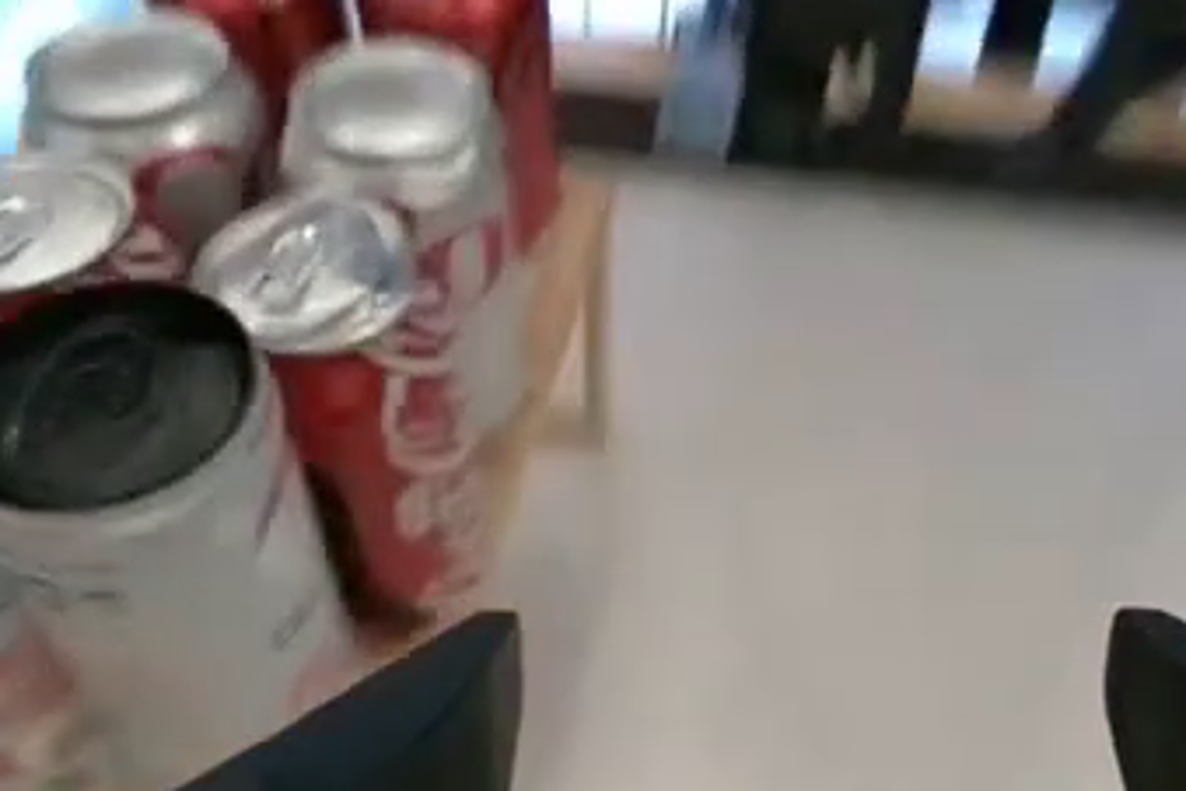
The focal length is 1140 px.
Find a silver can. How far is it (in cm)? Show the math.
Location: (141, 92)
Opposite edges: (50, 42), (258, 178)
Size in the image = √((258 − 50)² + (178 − 42)²) = 249 px
True size ≈ 6.6 cm
Distance = focal length × true size ÷ size in the image = 1140 × 6.6 ÷ 249 = 30.2 cm
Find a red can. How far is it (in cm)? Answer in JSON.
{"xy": [313, 267], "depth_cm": 25.7}
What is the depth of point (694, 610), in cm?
55.4
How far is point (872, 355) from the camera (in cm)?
67.5
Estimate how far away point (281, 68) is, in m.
0.373
